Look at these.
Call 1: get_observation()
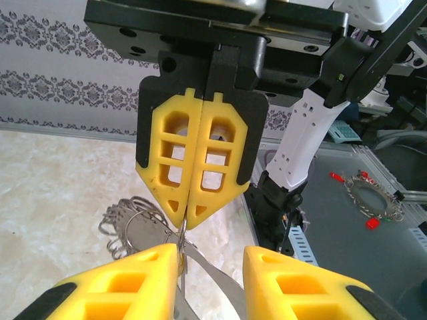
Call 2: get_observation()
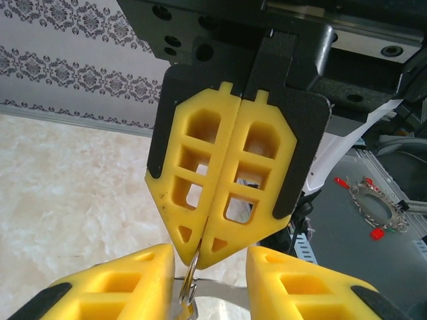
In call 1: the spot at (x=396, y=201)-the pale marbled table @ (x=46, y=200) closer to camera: the pale marbled table @ (x=46, y=200)
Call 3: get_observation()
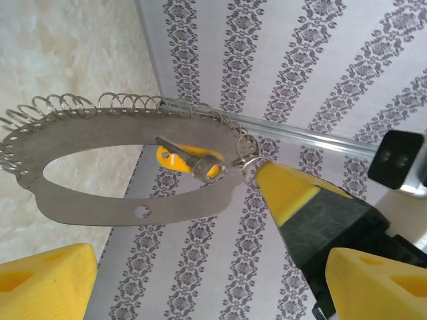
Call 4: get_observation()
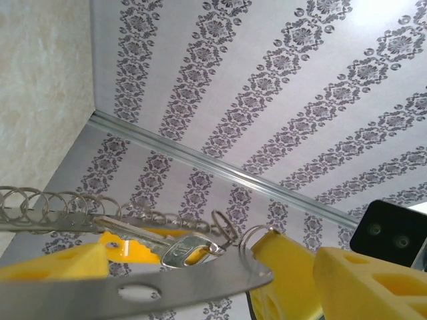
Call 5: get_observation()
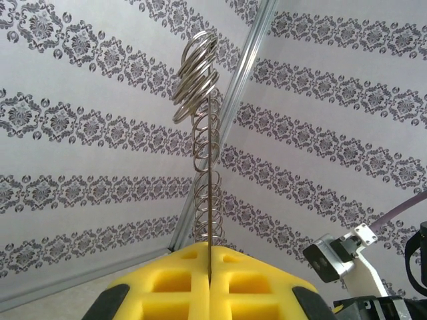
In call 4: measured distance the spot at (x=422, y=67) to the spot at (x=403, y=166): 29.9 cm
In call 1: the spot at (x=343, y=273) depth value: 54.6 cm
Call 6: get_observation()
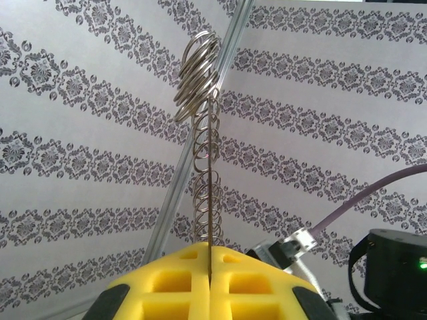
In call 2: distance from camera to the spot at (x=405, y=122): 325.2 cm
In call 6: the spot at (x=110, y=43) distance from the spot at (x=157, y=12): 14.2 cm
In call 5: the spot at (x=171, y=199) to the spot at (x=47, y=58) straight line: 49.1 cm
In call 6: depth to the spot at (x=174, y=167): 80.3 cm
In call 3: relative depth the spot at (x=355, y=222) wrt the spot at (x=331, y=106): -51.8 cm
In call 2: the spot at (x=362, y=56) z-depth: 9.6 cm
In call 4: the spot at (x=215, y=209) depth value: 77.0 cm
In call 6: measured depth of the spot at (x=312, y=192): 65.4 cm
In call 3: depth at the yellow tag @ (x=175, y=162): 19.2 cm
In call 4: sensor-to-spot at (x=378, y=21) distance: 38.8 cm
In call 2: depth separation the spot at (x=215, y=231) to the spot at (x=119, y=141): 52.2 cm
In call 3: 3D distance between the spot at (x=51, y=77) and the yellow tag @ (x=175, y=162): 24.6 cm
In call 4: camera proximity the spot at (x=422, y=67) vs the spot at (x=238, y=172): the spot at (x=422, y=67)
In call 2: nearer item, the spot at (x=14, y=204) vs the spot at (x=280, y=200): the spot at (x=280, y=200)
